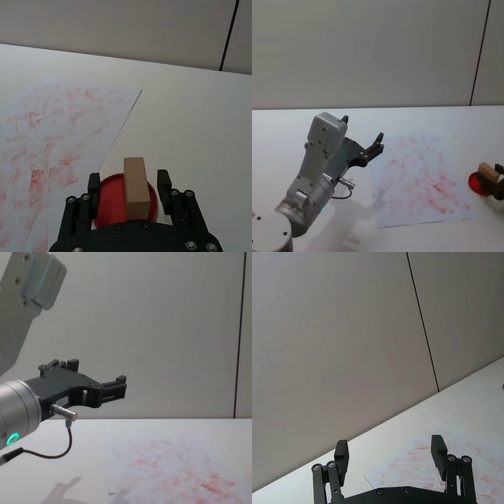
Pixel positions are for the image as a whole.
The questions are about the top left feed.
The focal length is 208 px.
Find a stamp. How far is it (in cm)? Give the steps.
Pixel: (136, 187)
Endpoints: (124, 189), (148, 187)
Size in the image = √((148 - 124)² + (189 - 187)²) = 24 px
True size ≈ 1.8 cm
Distance = focal length × true size / size in the image = 208 × 1.8 / 24 = 15.6 cm
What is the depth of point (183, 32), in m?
0.374
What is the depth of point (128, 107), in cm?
32.0
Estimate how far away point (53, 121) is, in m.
0.307
